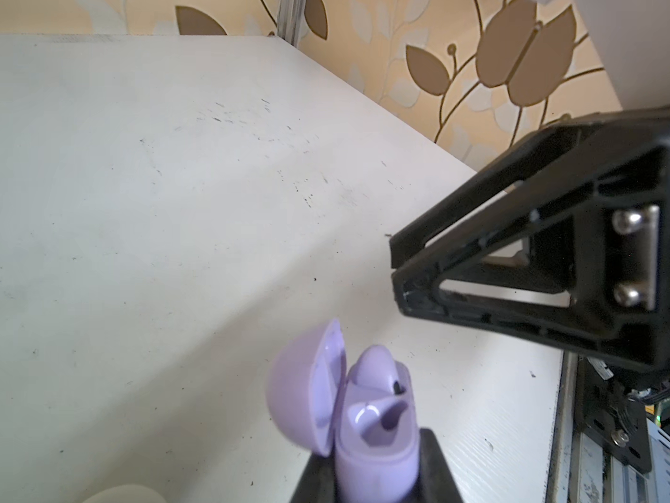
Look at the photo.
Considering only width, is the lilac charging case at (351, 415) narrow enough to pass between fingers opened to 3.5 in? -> yes
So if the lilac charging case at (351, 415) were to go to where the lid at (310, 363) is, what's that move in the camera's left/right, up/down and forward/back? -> 0.4 in to the left, 0.5 in up, 0.0 in forward
